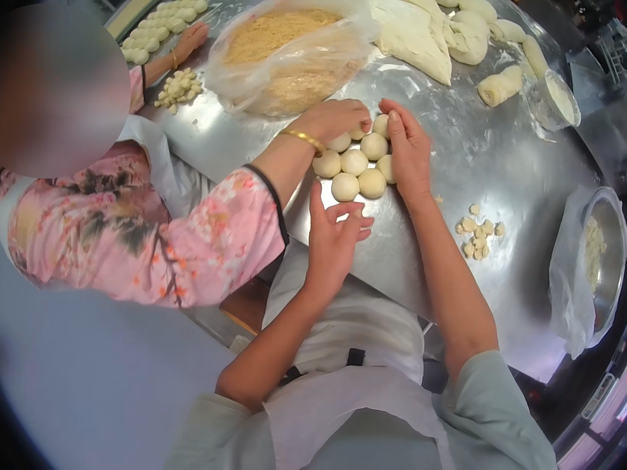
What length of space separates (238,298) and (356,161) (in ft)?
1.396

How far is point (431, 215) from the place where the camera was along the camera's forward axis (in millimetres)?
310

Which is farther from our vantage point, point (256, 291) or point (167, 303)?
point (256, 291)

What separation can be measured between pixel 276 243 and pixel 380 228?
20.4 cm

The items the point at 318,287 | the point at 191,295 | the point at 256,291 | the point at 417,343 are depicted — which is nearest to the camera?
the point at 191,295

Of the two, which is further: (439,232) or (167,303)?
(439,232)

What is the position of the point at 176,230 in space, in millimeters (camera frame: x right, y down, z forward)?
(-113, -3, 175)

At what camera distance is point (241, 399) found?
11.32 inches

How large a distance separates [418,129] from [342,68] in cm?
17.9

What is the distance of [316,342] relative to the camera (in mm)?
425

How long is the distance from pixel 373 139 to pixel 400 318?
0.384 metres

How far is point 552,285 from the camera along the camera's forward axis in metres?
0.305

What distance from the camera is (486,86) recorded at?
1.094 ft

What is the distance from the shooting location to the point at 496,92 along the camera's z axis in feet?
1.055

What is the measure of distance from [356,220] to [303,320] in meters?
0.150

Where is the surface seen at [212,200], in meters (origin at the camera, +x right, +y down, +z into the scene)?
(-0.087, -0.029, 0.194)

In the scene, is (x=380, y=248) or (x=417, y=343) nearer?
(x=380, y=248)

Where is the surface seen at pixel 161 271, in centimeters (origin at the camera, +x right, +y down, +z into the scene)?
(-12.2, 3.0, 16.4)

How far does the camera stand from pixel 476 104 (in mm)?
364

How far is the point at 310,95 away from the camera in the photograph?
36.8 cm

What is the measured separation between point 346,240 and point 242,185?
153 mm

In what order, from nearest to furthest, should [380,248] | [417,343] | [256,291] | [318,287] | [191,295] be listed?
1. [191,295]
2. [318,287]
3. [380,248]
4. [417,343]
5. [256,291]

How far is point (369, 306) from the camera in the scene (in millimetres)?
492
